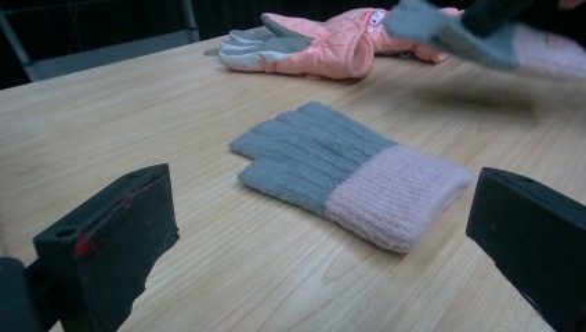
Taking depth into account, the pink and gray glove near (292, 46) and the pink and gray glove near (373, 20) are 14 centimeters apart.
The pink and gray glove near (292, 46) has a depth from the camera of 35 centimeters.
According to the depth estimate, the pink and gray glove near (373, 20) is 41 centimeters from the camera.
